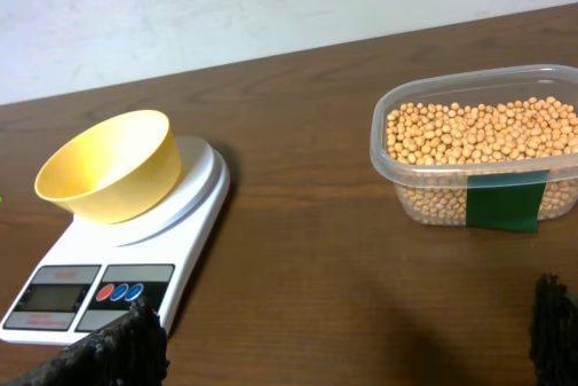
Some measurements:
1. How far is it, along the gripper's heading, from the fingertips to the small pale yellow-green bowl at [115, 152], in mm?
272 mm
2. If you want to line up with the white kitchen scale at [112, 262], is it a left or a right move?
left
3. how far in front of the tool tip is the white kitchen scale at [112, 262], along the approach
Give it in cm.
18 cm
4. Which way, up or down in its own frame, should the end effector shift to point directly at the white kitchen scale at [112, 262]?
down
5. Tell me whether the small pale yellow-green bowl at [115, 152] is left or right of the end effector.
left
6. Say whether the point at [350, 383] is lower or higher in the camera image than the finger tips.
lower
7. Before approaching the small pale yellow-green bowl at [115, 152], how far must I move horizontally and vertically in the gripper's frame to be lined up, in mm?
218 mm to the left / 40 mm down
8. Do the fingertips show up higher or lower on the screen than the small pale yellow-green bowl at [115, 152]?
lower
